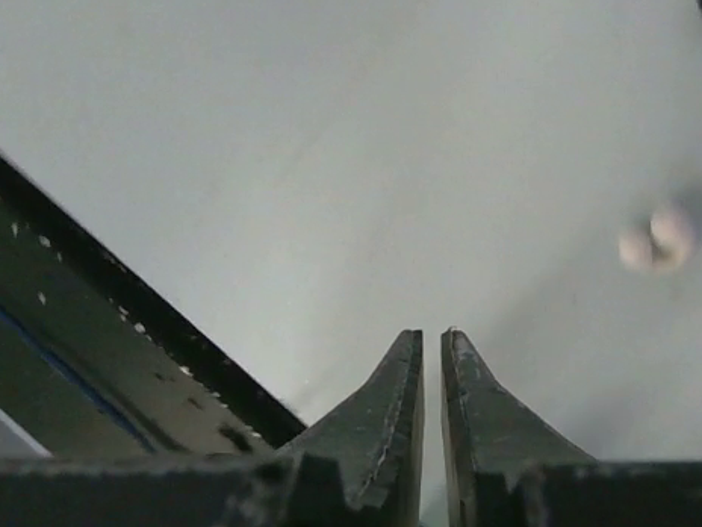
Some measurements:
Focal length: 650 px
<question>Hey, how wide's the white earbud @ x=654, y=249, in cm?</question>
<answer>1.9 cm</answer>
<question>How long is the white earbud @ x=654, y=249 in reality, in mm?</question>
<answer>Probably 29 mm.</answer>
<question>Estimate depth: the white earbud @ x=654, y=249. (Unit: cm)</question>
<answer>Its depth is about 25.0 cm.</answer>
